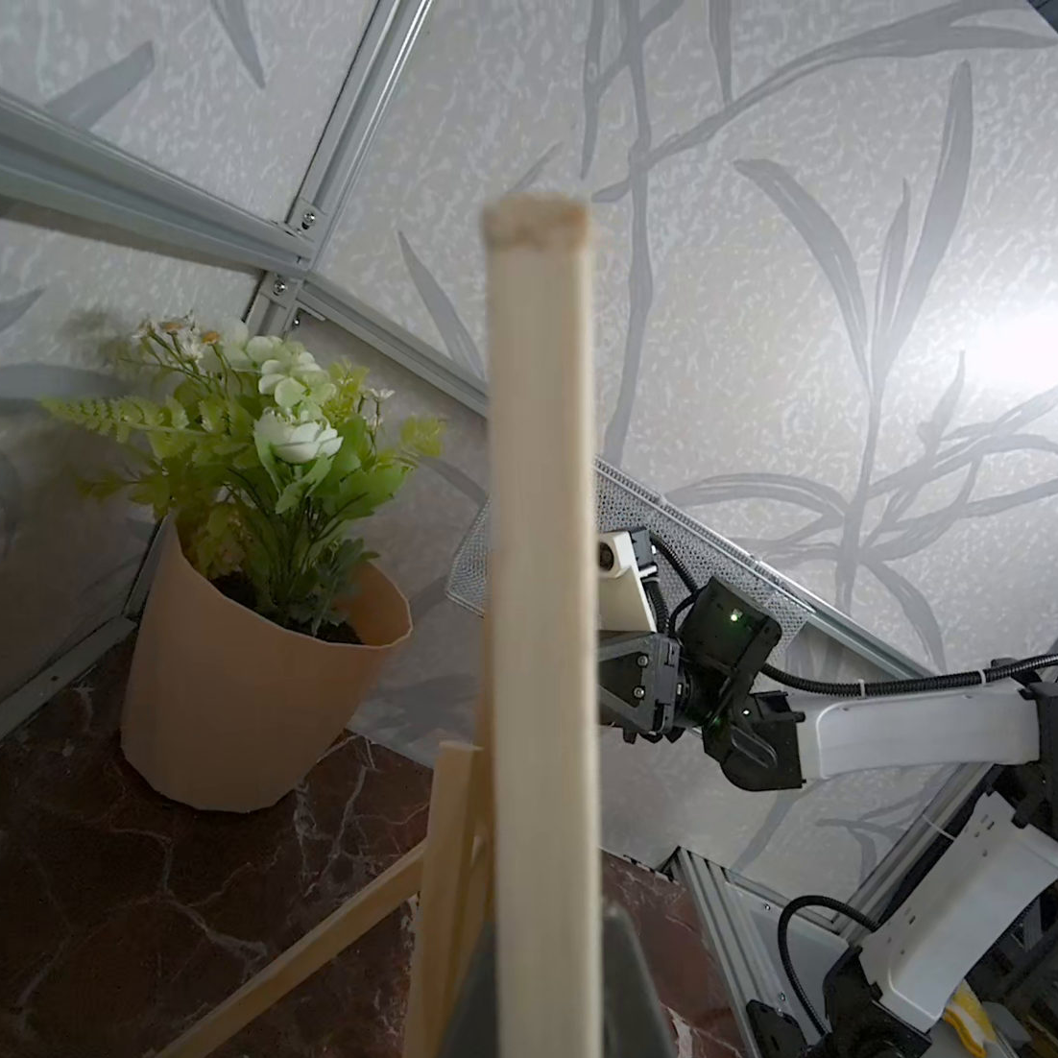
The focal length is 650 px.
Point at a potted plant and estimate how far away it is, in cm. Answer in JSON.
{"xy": [264, 462], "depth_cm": 40.6}
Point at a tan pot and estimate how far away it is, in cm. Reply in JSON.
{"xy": [245, 693], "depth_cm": 46.8}
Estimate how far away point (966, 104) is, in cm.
65.0
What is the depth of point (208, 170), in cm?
44.6
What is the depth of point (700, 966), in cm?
71.2
